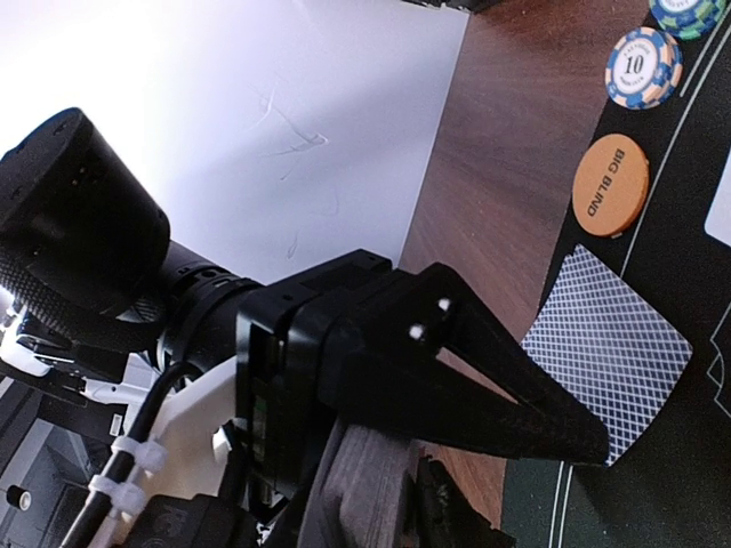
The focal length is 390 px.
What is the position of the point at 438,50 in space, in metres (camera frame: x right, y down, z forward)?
(0.083, -0.275, 0.427)

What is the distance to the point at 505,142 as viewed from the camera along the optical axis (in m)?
0.269

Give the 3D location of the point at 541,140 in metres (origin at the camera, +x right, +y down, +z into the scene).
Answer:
(0.108, -0.082, 0.219)

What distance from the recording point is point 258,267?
0.572 meters

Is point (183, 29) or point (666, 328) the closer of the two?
point (666, 328)

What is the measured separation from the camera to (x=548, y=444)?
9.2 centimetres

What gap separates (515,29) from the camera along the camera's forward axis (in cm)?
26.4

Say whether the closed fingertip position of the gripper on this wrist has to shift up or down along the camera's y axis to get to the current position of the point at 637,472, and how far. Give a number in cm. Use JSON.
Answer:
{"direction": "down", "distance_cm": 2.1}

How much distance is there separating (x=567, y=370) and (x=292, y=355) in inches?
5.30

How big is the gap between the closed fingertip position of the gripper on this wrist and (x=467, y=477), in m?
0.175

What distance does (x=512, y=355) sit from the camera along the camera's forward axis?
4.50 inches

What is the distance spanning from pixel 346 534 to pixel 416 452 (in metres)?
0.027

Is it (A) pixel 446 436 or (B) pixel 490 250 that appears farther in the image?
(B) pixel 490 250

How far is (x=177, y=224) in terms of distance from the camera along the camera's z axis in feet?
1.718

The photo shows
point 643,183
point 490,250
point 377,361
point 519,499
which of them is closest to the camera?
point 377,361

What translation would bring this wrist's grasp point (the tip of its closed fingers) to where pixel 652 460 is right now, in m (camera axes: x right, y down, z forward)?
(0.100, 0.014, 0.011)

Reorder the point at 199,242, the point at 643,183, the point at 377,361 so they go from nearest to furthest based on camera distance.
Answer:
the point at 377,361 < the point at 643,183 < the point at 199,242

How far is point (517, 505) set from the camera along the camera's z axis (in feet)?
0.557

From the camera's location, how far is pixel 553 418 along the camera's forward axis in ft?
0.314

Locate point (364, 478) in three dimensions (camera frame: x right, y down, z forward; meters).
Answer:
(-0.001, 0.046, 0.077)

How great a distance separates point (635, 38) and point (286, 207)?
1.540ft

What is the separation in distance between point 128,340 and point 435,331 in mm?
121

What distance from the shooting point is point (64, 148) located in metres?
0.079

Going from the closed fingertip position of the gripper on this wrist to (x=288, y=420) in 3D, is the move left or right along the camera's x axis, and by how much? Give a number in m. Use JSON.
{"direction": "left", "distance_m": 0.022}

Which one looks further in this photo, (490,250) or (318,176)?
(318,176)

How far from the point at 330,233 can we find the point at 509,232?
1.122ft

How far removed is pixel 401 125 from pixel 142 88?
1.172 ft
